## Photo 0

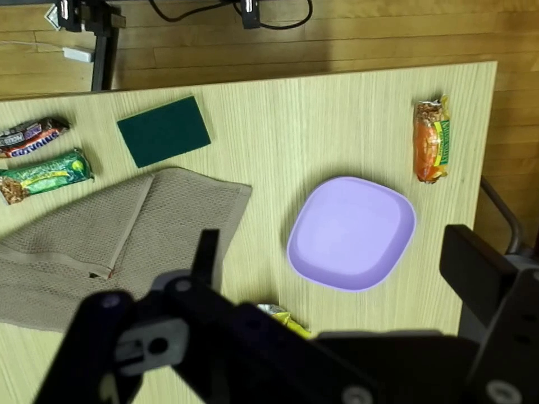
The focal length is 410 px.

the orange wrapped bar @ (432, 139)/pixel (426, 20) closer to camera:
The orange wrapped bar @ (432, 139).
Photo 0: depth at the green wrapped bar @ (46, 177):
550 mm.
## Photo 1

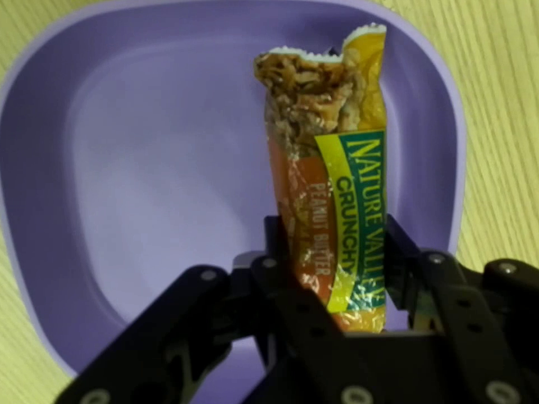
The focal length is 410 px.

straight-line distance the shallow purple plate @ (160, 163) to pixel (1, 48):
79 mm.
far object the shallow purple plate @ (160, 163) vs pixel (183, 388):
The shallow purple plate @ (160, 163).
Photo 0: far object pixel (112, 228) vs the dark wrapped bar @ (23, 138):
Pixel (112, 228).
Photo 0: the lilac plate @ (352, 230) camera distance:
660 mm.
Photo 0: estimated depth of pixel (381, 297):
722 mm.
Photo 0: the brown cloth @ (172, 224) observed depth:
620 mm.
